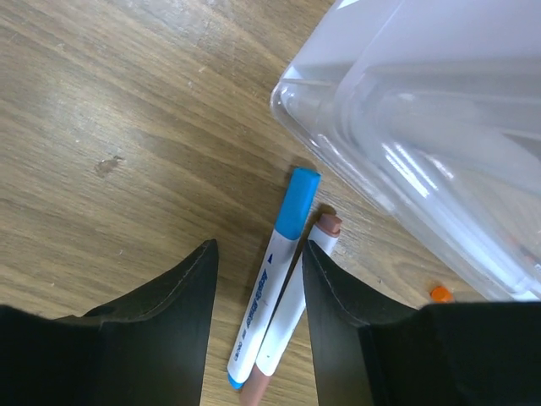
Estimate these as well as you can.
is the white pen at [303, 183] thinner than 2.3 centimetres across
Yes.

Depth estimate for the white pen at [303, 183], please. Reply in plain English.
Its depth is about 14.2 centimetres.

